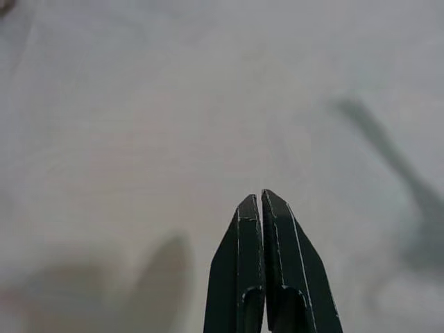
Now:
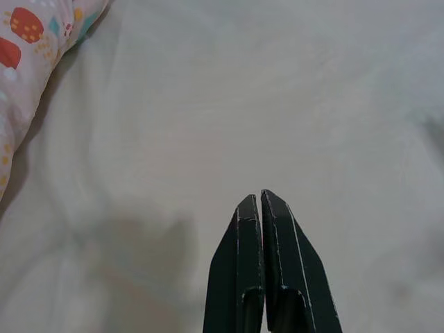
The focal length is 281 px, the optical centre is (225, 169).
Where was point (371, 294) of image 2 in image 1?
[344, 275]
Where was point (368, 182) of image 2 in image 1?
[320, 155]
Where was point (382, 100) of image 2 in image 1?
[320, 80]
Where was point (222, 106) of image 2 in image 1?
[151, 90]
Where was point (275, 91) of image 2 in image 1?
[210, 74]
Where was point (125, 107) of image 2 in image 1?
[27, 96]
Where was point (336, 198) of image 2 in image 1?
[289, 174]
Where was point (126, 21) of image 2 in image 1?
[32, 9]
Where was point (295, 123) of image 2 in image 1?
[234, 104]
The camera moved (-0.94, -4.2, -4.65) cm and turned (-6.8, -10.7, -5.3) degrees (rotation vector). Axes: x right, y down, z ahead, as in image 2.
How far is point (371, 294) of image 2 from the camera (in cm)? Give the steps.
Match in image 1: (344, 275)
Lens distortion: small
With the camera's turn undone = (344, 275) rotated by (6.8, 10.7, 5.3) degrees = (395, 260)
Shift in y = 260 − 294 = -34 px
Pixels from centre = 260 − 169 = 91 px
Depth = (focal length × move down − pixels from centre × move ahead) ÷ shift = (281 × (-4.2) − 91 × (-4.65)) ÷ (-34) = (-1180.2 − (-423.15)) ÷ (-34) = -757.05 ÷ (-34) = 22.3 cm
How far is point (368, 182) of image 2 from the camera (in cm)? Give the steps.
Match in image 1: (320, 155)
Lens distortion: small
With the camera's turn undone = (320, 155) rotated by (6.8, 10.7, 5.3) degrees = (387, 131)
Shift in y = 131 − 182 = -51 px
Pixels from centre = 131 − 169 = -38 px
Depth = (focal length × move down − pixels from centre × move ahead) ÷ shift = (281 × (-4.2) − (-38) × (-4.65)) ÷ (-51) = (-1180.2 − 176.7) ÷ (-51) = -1356.9 ÷ (-51) = 26.6 cm
